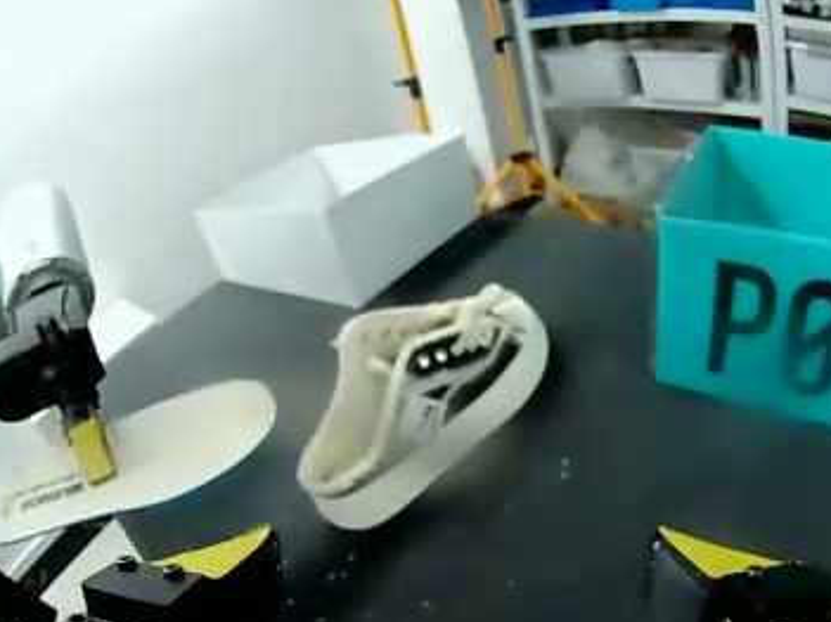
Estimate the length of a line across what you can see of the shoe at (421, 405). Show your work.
Real size ≈ 13.8 cm
Opposite edges: (351, 323), (463, 454)
Apparent size = sqrt((463 - 351)^2 + (454 - 323)^2) = 172 px
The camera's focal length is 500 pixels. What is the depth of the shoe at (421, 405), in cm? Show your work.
Depth = focal length * real size / apparent size = 500 * 13.8 / 172 = 40.1 cm
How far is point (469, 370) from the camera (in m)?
0.39
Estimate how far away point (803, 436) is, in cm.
32.7
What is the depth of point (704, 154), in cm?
44.9
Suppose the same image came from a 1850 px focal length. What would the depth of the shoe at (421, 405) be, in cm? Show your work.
Depth = focal length * real size / apparent size = 1850 * 13.8 / 172 = 148.4 cm
